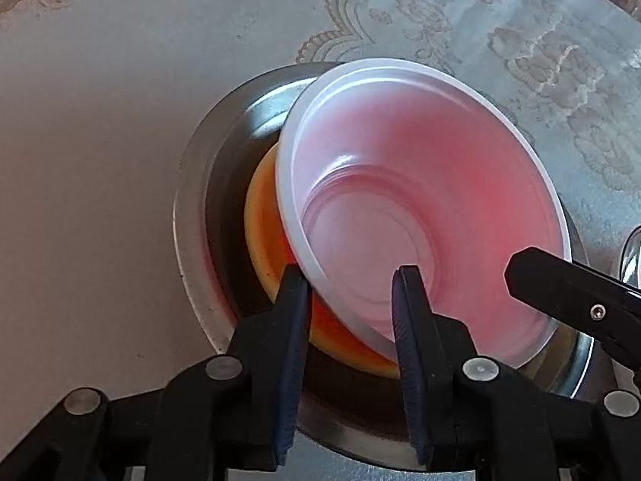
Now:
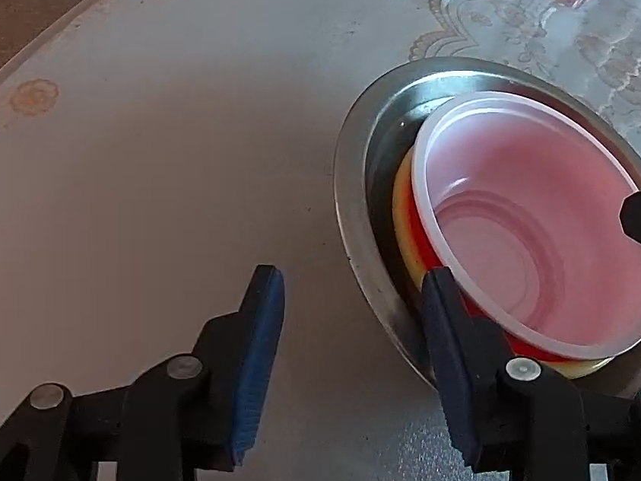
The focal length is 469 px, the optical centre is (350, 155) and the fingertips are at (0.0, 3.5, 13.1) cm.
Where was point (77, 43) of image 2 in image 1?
out of view
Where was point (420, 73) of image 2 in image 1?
[297, 75]
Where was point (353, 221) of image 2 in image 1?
[189, 237]
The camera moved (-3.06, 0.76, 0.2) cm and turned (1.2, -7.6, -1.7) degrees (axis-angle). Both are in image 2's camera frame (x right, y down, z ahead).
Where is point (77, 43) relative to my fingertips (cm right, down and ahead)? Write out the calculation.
Same point in image 1: out of view, so can't triangulate
Depth ≈ 22.1 cm
Right of the camera ≈ -15.0 cm
Down from the camera ≈ -6.2 cm
From the fingertips = (right, down, depth) - fingertips = (-15.0, -6.2, 22.1) - (0.0, 3.5, 13.1) = (-15.0, -9.7, 9.0) cm
Is that point where the fingertips would close? no
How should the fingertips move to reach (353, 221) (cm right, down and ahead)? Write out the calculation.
Same point in image 1: (189, 237)
Lens distortion: too large to triangulate
Depth ≈ 13.5 cm
Right of the camera = (x - centre x) × depth / focal length = (353 - 350) × 13.5 / 469 = 0.1 cm
Down from the camera = (y - centre y) × depth / focal length = (221 - 155) × 13.5 / 469 = 1.9 cm
From the fingertips = (right, down, depth) - fingertips = (0.1, 1.9, 13.5) - (0.0, 3.5, 13.1) = (0.1, -1.6, 0.4) cm
Is that point where the fingertips would close? maybe
